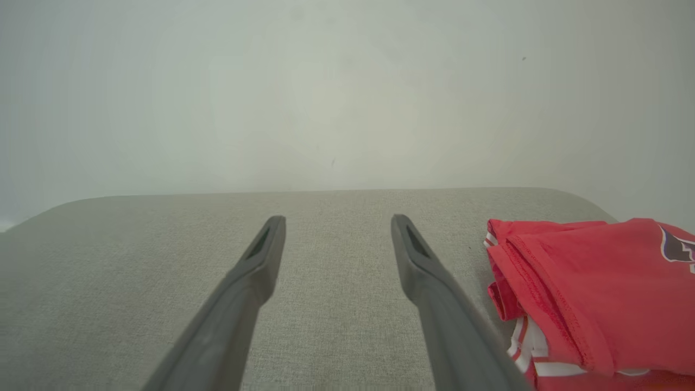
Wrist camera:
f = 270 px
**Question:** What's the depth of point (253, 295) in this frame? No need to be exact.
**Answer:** Around 8 centimetres.

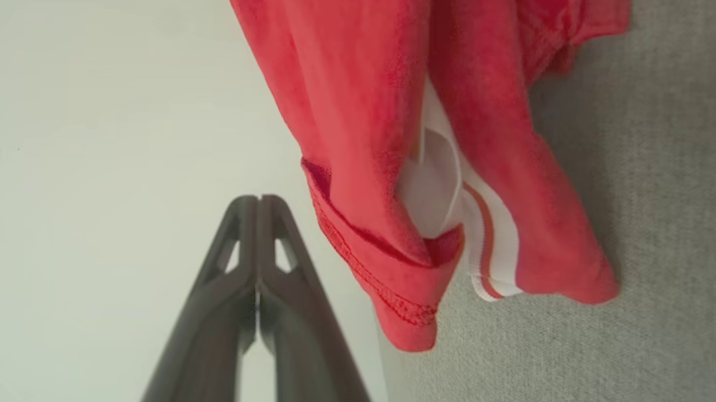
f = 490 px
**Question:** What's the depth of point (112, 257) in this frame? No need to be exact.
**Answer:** Around 60 centimetres.

